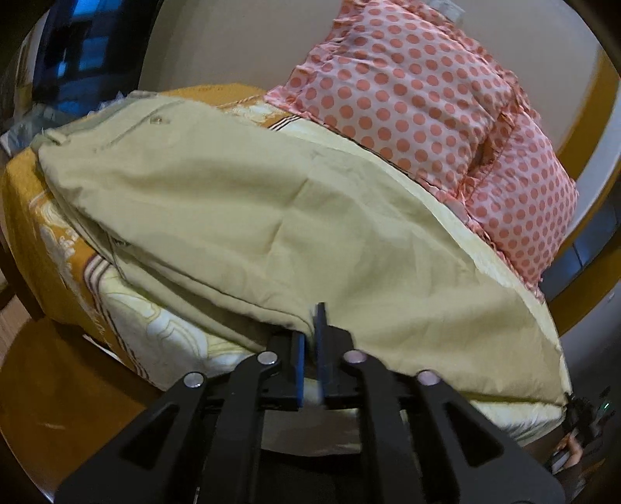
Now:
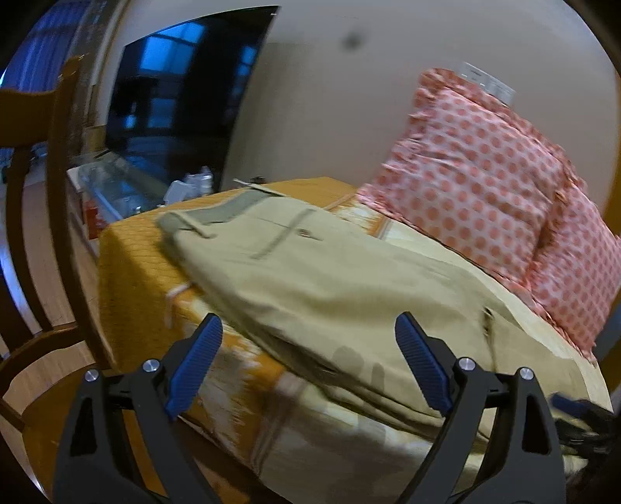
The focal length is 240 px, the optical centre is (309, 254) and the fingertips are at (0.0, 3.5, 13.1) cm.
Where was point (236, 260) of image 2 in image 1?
[76, 156]
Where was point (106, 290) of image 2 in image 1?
[12, 226]
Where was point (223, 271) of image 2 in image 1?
[55, 166]
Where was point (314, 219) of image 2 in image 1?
[177, 107]
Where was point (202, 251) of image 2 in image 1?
[51, 155]
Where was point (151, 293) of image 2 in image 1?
[23, 210]
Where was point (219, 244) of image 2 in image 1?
[72, 147]
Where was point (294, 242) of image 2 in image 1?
[142, 130]
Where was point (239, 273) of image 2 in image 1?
[72, 166]
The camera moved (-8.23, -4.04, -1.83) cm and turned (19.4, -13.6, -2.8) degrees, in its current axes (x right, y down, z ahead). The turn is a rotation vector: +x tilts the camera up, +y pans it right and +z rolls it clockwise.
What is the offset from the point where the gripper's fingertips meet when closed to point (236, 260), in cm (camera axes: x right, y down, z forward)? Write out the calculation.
In image 1: (76, 156)
Lens distortion: too large to triangulate
Depth ≈ 16.9 cm
Right of the camera ≈ -5.3 cm
Down from the camera ≈ 0.5 cm
Offset = (right, down, depth) − fingertips = (-5.3, 0.5, 16.9) − (0.0, 3.5, 13.1) = (-5.3, -3.0, 3.8) cm
If I closed now, would that point be between the fingertips? no
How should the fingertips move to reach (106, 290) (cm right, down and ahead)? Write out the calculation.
In image 1: (12, 226)
Lens distortion: too large to triangulate
Depth ≈ 20.6 cm
Right of the camera ≈ -24.1 cm
Down from the camera ≈ 4.4 cm
Offset = (right, down, depth) − fingertips = (-24.1, 4.4, 20.6) − (0.0, 3.5, 13.1) = (-24.1, 0.9, 7.5) cm
If I closed now, would that point be between the fingertips? no
